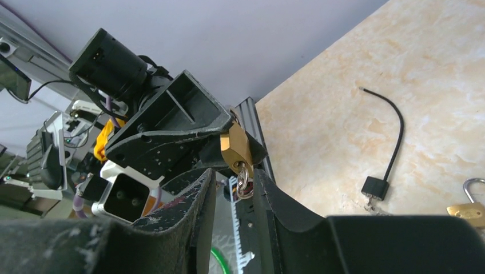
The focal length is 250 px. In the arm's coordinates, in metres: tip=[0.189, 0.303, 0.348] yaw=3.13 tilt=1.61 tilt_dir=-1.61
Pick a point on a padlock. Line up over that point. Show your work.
Padlock: pixel (469, 211)
Spot straight below the gripper: below the picture
Offset right in the picture ≈ 0.123 m
Offset up in the picture ≈ 0.060 m
Picture right, in the arm's axes = (cos(yaw), sin(yaw)) = (cos(3.13), sin(3.13)) = (-1.000, 0.012)
Picture up, in the arm's axes = (-sin(yaw), cos(yaw)) = (-0.012, -1.000)
Move = offset right * picture right + offset up * picture up = 0.123 * (-1.000, 0.012) + 0.060 * (-0.012, -1.000) = (-0.124, -0.059) m
New position = tip + move = (0.189, 0.303) + (-0.124, -0.059) = (0.065, 0.244) m
Length of the move = sqrt((-0.124)^2 + (-0.059)^2) = 0.137 m
Lined up to begin with (within 0.02 m)? 0.137 >= 0.02, so no
